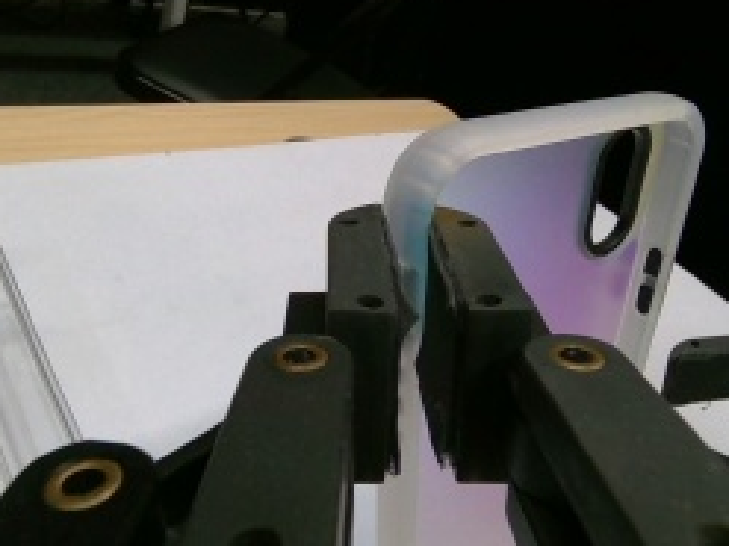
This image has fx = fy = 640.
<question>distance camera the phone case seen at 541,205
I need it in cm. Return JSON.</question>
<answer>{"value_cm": 14.3}</answer>
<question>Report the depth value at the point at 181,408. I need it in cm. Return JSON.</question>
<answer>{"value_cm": 29.4}</answer>
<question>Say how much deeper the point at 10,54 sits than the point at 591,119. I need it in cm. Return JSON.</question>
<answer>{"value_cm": 158.4}</answer>
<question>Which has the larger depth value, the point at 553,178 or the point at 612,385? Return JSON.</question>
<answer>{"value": "point at 553,178"}</answer>
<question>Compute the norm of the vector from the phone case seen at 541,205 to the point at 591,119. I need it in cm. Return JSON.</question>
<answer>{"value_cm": 2.3}</answer>
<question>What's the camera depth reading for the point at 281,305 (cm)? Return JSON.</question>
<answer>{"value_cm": 37.0}</answer>
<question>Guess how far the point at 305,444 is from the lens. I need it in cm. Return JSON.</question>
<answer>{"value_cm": 6.1}</answer>
